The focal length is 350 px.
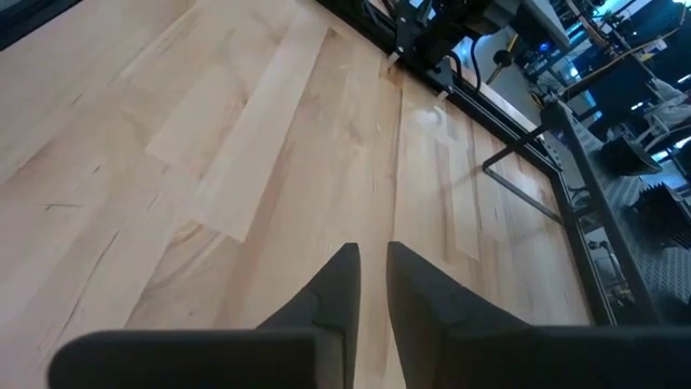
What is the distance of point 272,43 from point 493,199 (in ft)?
1.234

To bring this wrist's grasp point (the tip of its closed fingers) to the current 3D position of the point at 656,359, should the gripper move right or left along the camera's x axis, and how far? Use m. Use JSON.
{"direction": "right", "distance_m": 0.021}

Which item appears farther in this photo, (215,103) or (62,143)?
(215,103)

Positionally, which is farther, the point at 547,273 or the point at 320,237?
the point at 547,273

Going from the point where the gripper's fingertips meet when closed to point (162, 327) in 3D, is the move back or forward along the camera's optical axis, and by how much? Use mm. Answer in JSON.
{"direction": "forward", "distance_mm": 97}

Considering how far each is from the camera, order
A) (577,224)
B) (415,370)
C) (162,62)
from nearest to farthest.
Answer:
(415,370), (162,62), (577,224)

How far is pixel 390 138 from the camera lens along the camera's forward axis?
1.457ft

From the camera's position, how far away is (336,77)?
44.5 centimetres

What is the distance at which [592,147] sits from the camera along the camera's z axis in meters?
0.441

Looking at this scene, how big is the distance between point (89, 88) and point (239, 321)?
0.655 ft

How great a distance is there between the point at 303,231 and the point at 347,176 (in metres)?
0.090

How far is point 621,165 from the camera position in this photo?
430 millimetres

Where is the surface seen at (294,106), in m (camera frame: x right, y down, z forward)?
(-0.051, -0.096, 0.370)

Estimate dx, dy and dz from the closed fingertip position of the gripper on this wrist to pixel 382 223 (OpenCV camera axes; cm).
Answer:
(3.1, 0.8, 25.0)

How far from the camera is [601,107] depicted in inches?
150.34

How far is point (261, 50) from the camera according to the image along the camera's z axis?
386 millimetres

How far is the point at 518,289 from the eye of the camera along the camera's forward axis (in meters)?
0.445

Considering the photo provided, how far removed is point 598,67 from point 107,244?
504.4 cm

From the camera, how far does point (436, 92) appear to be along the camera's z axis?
59.5 cm

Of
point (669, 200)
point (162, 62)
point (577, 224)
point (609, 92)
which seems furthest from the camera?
point (609, 92)

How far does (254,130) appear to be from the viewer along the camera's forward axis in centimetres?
32.2

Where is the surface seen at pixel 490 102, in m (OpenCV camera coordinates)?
(0.288, -0.185, 0.678)

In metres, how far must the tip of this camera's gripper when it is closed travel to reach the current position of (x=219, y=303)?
0.161

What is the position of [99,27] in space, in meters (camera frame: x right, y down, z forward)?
(-0.197, -0.138, 0.283)

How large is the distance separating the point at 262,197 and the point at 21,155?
0.504 feet

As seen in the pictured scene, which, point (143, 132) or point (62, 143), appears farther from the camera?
point (143, 132)

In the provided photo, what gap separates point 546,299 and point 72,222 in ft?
1.724
